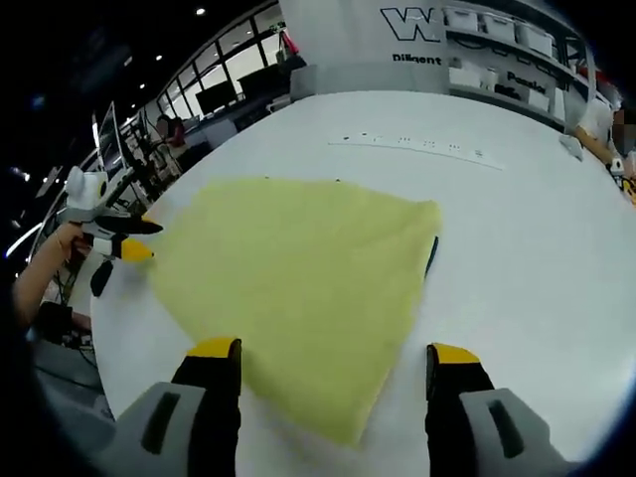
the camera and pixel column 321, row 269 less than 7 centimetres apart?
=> Nope.
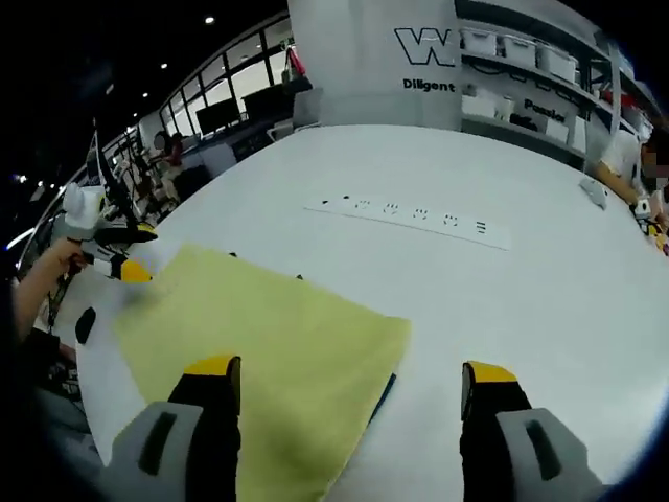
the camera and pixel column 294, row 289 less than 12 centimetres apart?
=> Nope.
